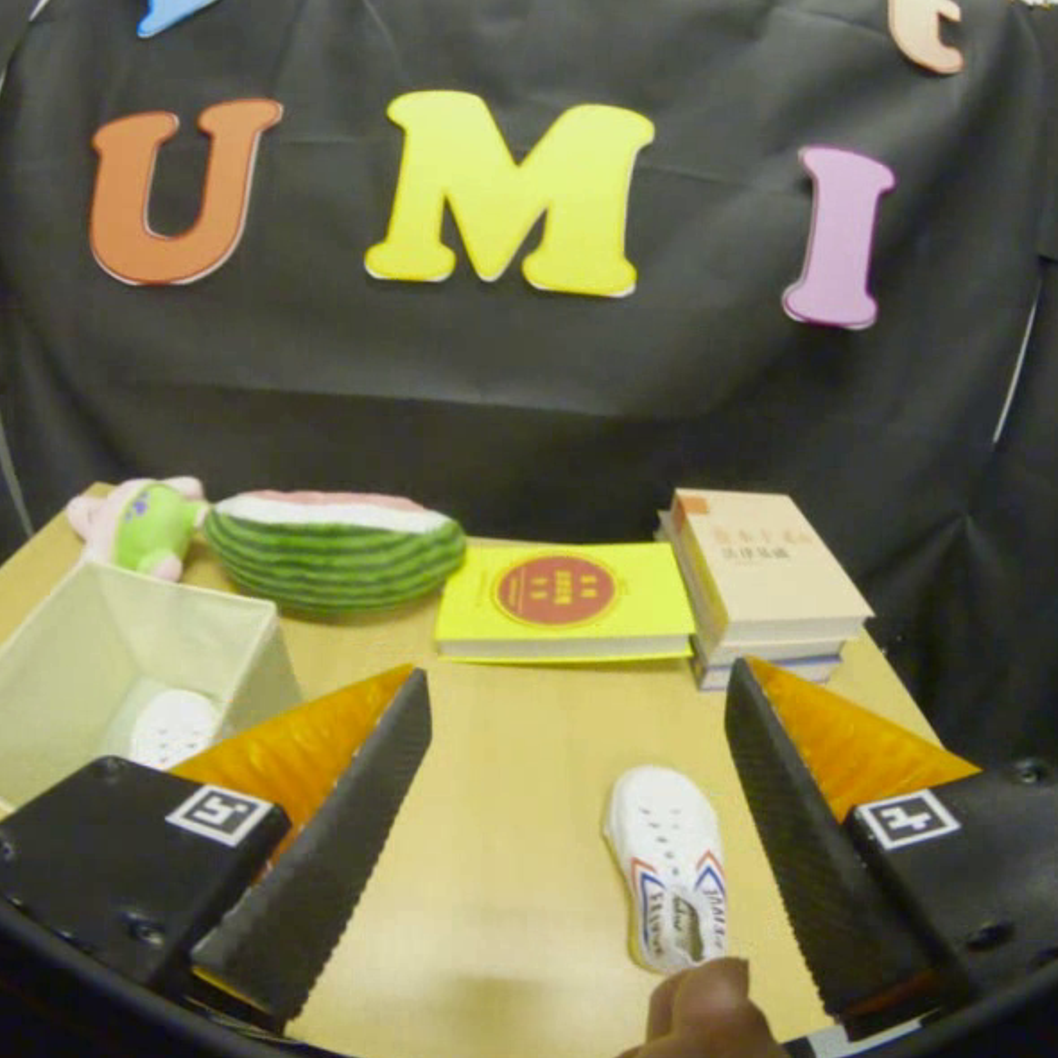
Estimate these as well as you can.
With pixel x growing to the right, is the x of the flat yellow book at (563, 599) minus the x of the striped green watermelon-slice plush at (334, 546) negative or positive?
Positive
To get the striped green watermelon-slice plush at (334, 546) sliding away from the flat yellow book at (563, 599), which side of it do I hit, right or left, camera view?
Right
